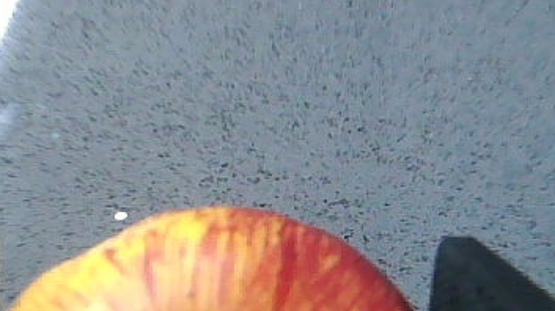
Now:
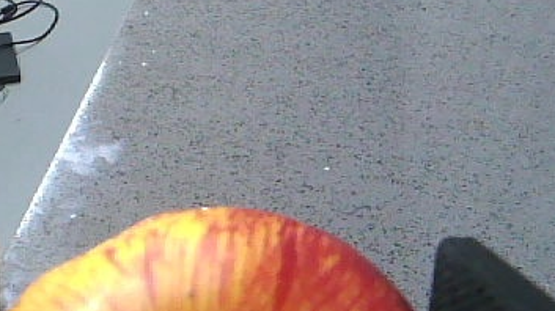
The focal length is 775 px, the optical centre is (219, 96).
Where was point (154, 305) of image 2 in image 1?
moved
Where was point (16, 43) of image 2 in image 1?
out of view
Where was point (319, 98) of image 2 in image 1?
[284, 29]
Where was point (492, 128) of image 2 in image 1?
[514, 68]
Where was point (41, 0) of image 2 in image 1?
out of view
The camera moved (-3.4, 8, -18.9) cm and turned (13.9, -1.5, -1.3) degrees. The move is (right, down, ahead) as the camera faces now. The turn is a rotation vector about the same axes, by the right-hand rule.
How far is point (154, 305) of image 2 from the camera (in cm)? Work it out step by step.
In image 1: it moved, so can't triangulate
Depth by eye ≈ 9.2 cm
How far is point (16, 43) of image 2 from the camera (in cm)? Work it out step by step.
In image 1: out of view, so can't triangulate
Depth by eye ≈ 218.9 cm
